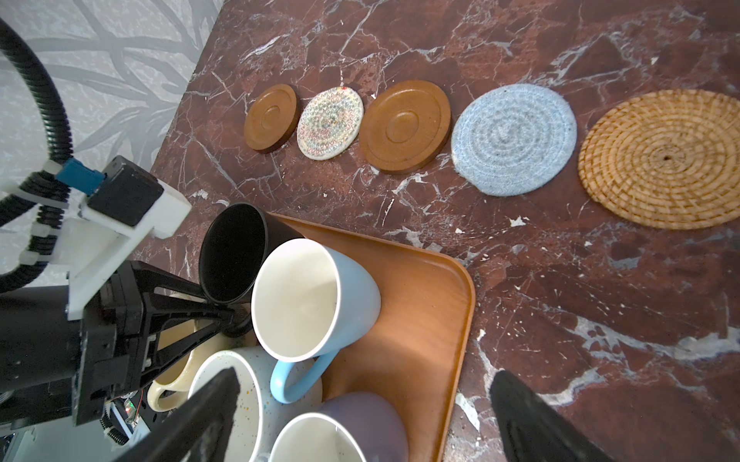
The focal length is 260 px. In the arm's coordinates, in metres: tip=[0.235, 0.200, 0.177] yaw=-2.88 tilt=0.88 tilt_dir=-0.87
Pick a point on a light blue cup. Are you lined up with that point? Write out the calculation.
Light blue cup: pixel (314, 294)
Going straight down, the gripper lands at: (441, 344)
Offset right in the image: about -0.114 m
Offset up in the image: about 0.044 m
Image right, in the arm's axes = (cos(yaw), sin(yaw)) = (cos(-2.88), sin(-2.88)) = (-0.966, -0.259)
Image up, in the arm's axes = (-sin(yaw), cos(yaw)) = (0.259, -0.966)
Move = offset right * image right + offset up * image up = -0.114 * (-0.966, -0.259) + 0.044 * (0.259, -0.966) = (0.122, -0.013) m
Target = tip + move = (0.235, 0.200) + (0.122, -0.013) = (0.357, 0.187) m
Distance to move = sqrt(0.122^2 + (-0.013)^2) = 0.123 m
Lined up (within 0.02 m)? 0.123 >= 0.02, so no
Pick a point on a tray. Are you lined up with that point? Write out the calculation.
Tray: pixel (404, 363)
Going straight down, the gripper lands at: (441, 344)
Offset right in the image: about -0.034 m
Offset up in the image: about -0.017 m
Image right, in the arm's axes = (cos(yaw), sin(yaw)) = (cos(-2.88), sin(-2.88)) = (-0.966, -0.259)
Image up, in the arm's axes = (-sin(yaw), cos(yaw)) = (0.259, -0.966)
Move = offset right * image right + offset up * image up = -0.034 * (-0.966, -0.259) + (-0.017) * (0.259, -0.966) = (0.028, 0.025) m
Target = tip + move = (0.235, 0.200) + (0.028, 0.025) = (0.263, 0.225) m
Distance to move = sqrt(0.028^2 + 0.025^2) = 0.038 m
Lined up (within 0.02 m)? 0.038 >= 0.02, so no
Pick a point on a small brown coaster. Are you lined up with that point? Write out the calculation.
Small brown coaster: pixel (404, 130)
Going straight down, the gripper lands at: (441, 344)
Offset right in the image: about -0.020 m
Offset up in the image: about 0.216 m
Image right, in the arm's axes = (cos(yaw), sin(yaw)) = (cos(-2.88), sin(-2.88)) = (-0.966, -0.259)
Image up, in the arm's axes = (-sin(yaw), cos(yaw)) = (0.259, -0.966)
Move = offset right * image right + offset up * image up = -0.020 * (-0.966, -0.259) + 0.216 * (0.259, -0.966) = (0.075, -0.203) m
Target = tip + move = (0.235, 0.200) + (0.075, -0.203) = (0.310, -0.003) m
Distance to move = sqrt(0.075^2 + (-0.203)^2) = 0.216 m
Lined up (within 0.02 m)? 0.216 >= 0.02, so no
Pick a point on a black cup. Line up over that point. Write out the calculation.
Black cup: pixel (245, 233)
Going straight down, the gripper lands at: (441, 344)
Offset right in the image: about -0.182 m
Offset up in the image: about 0.104 m
Image right, in the arm's axes = (cos(yaw), sin(yaw)) = (cos(-2.88), sin(-2.88)) = (-0.966, -0.259)
Image up, in the arm's axes = (-sin(yaw), cos(yaw)) = (0.259, -0.966)
Move = offset right * image right + offset up * image up = -0.182 * (-0.966, -0.259) + 0.104 * (0.259, -0.966) = (0.203, -0.053) m
Target = tip + move = (0.235, 0.200) + (0.203, -0.053) = (0.438, 0.147) m
Distance to move = sqrt(0.203^2 + (-0.053)^2) = 0.210 m
Lined up to begin with (within 0.02 m)? 0.210 >= 0.02, so no
